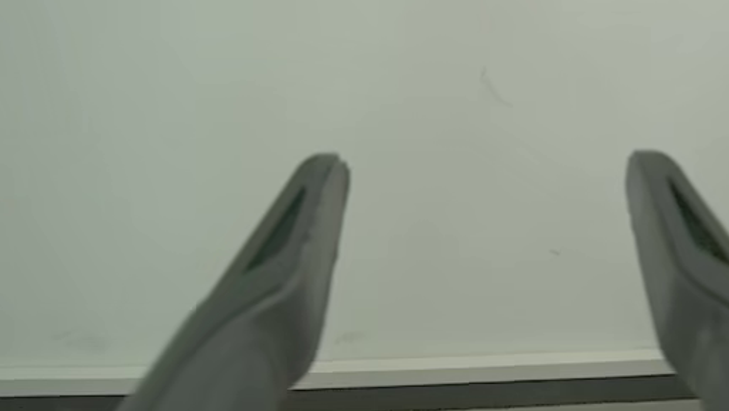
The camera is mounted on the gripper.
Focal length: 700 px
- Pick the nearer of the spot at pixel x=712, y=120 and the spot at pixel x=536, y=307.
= spot at pixel x=712, y=120
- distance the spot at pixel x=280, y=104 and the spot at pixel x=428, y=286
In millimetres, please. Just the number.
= 229
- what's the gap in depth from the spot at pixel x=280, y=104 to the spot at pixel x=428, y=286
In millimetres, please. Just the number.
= 95
